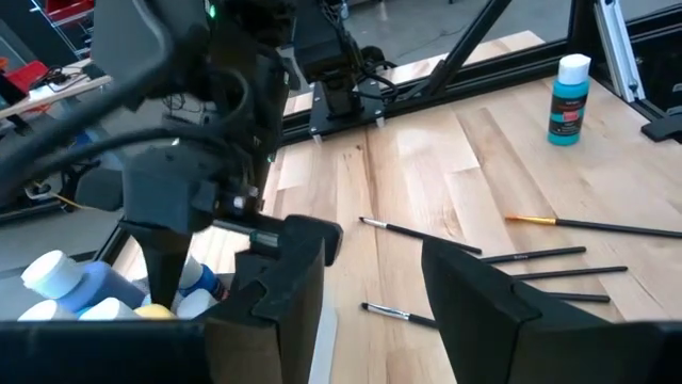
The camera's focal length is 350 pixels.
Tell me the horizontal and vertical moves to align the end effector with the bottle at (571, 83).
22.8 cm to the right and 4.3 cm up

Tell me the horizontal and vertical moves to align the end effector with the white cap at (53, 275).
17.4 cm to the left and 5.3 cm down

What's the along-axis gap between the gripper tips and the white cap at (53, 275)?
6.9 cm

